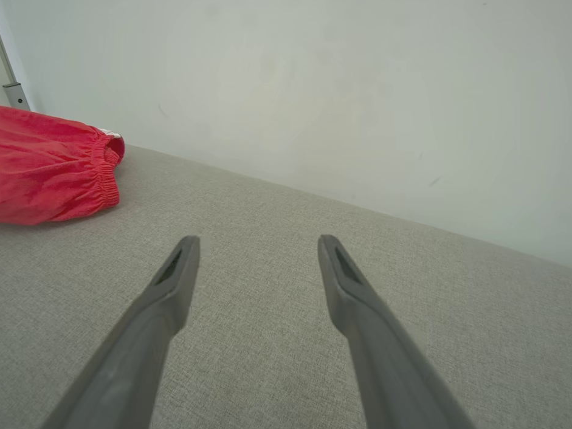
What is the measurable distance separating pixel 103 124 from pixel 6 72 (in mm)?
294

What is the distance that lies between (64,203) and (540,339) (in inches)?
16.92

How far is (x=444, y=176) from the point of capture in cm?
46.5

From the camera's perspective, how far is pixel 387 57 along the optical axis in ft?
1.368

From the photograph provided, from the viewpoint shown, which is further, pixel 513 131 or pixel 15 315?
pixel 513 131

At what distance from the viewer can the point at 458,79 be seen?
1.309 feet

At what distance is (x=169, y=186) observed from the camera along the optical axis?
37.3 centimetres

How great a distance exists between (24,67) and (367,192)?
0.936 metres

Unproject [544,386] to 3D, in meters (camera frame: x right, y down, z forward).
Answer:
(0.173, 0.115, 0.201)

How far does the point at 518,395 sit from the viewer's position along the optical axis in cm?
19.5

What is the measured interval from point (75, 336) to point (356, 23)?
0.479 m

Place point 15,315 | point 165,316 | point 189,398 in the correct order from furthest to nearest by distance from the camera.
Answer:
point 15,315 > point 189,398 > point 165,316

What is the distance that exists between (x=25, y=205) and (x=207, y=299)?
0.639 ft

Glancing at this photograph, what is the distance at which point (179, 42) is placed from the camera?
1.733 feet

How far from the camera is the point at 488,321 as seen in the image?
0.242 metres

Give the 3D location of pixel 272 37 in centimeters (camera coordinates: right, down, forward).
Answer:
(-2.2, -27.9, 46.1)

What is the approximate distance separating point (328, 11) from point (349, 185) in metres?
0.269

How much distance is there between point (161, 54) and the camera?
55.5cm

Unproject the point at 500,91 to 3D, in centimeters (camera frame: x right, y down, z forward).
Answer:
(27.4, -15.8, 38.7)

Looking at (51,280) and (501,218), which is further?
(501,218)

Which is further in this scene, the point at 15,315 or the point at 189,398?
the point at 15,315

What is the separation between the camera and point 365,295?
0.263 feet

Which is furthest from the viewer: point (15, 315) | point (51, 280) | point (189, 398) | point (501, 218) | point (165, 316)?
point (501, 218)
